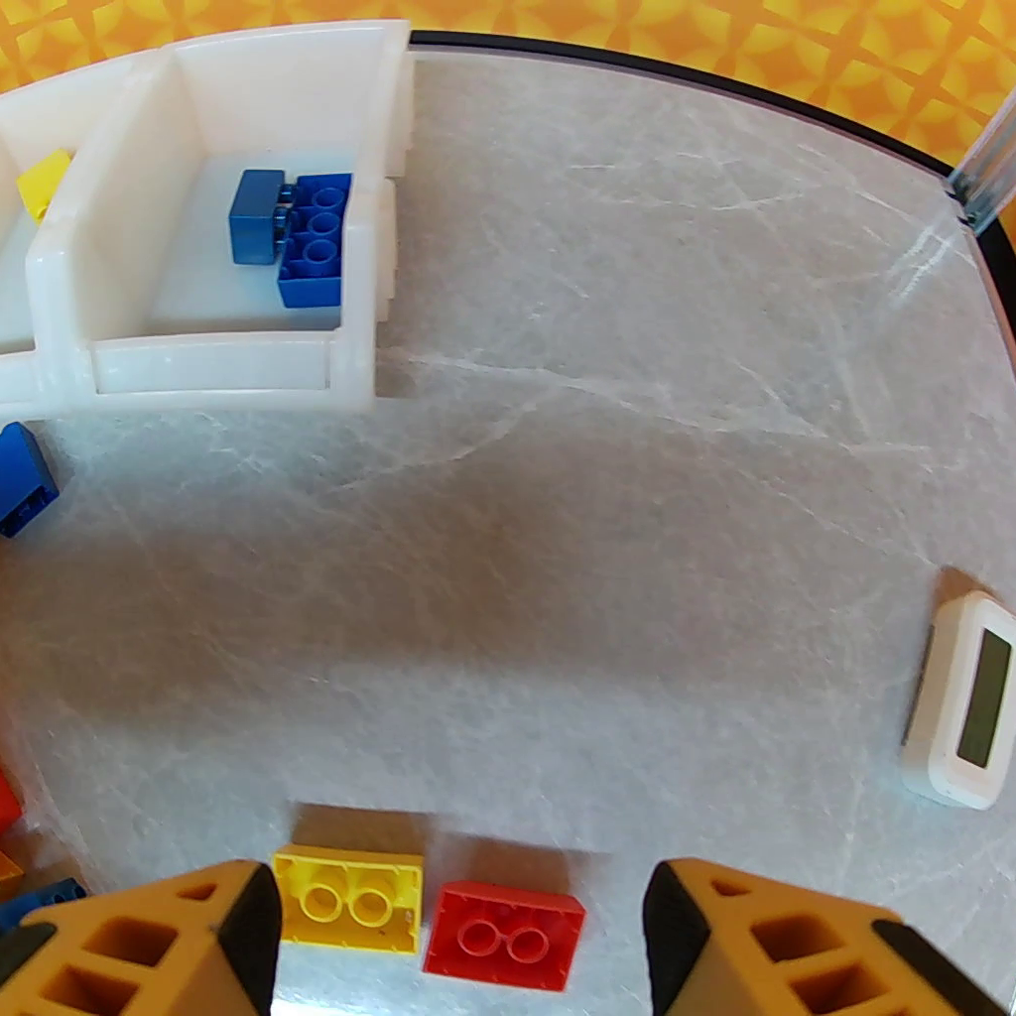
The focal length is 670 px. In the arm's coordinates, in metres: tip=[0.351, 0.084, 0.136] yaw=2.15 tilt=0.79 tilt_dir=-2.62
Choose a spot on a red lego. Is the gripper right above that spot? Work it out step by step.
Red lego: pixel (491, 933)
Spot straight below the gripper: (433, 806)
Offset right in the picture ≈ 0.018 m
Offset up in the picture ≈ -0.043 m
Picture right, in the arm's axes = (cos(yaw), sin(yaw)) = (cos(2.15), sin(2.15)) = (-0.547, 0.837)
Picture up, in the arm's axes = (-sin(yaw), cos(yaw)) = (-0.837, -0.547)
Move = offset right * picture right + offset up * picture up = 0.018 * (-0.547, 0.837) + (-0.043) * (-0.837, -0.547) = (0.026, 0.039) m
Target = tip + move = (0.351, 0.084) + (0.026, 0.039) = (0.377, 0.123) m
Length of the move = sqrt(0.026^2 + 0.039^2) = 0.047 m
Lined up (within 0.02 m)? 0.047 >= 0.02, so no
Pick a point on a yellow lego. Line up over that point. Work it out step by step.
Yellow lego: pixel (37, 185)
Spot straight below the gripper: (433, 806)
Offset right in the picture ≈ -0.207 m
Offset up in the picture ≈ 0.275 m
Picture right, in the arm's axes = (cos(yaw), sin(yaw)) = (cos(2.15), sin(2.15)) = (-0.547, 0.837)
Picture up, in the arm's axes = (-sin(yaw), cos(yaw)) = (-0.837, -0.547)
Move = offset right * picture right + offset up * picture up = -0.207 * (-0.547, 0.837) + 0.275 * (-0.837, -0.547) = (-0.117, -0.324) m
Target = tip + move = (0.351, 0.084) + (-0.117, -0.324) = (0.234, -0.240) m
Length of the move = sqrt((-0.117)^2 + (-0.324)^2) = 0.344 m
Lined up already (within 0.02 m)? 0.344 >= 0.02, so no
